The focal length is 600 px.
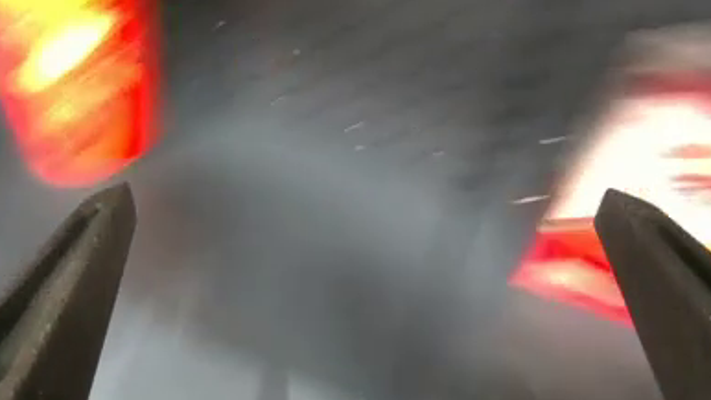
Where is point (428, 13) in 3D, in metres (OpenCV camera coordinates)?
(0.037, -0.094, 0.308)

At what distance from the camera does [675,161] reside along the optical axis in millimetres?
255

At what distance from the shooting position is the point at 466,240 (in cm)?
35.9

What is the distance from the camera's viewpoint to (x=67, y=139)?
0.31 meters

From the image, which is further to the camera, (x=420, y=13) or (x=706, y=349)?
(x=420, y=13)

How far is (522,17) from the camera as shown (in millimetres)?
293

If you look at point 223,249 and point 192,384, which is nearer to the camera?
point 192,384

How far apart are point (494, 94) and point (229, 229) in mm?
163

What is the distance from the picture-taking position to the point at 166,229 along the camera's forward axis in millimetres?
329

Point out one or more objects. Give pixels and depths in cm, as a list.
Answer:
- red chip can [45, 23]: 26.6 cm

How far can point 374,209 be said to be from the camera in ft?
1.19

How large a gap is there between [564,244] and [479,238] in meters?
0.06

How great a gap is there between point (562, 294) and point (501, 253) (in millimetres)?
42

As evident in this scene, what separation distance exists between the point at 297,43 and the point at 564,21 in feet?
0.47

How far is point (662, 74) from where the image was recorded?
251mm

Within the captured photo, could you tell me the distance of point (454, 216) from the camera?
1.215ft

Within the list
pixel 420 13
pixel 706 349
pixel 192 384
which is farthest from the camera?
pixel 420 13

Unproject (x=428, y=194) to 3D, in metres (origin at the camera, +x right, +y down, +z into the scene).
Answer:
(0.045, -0.003, 0.374)
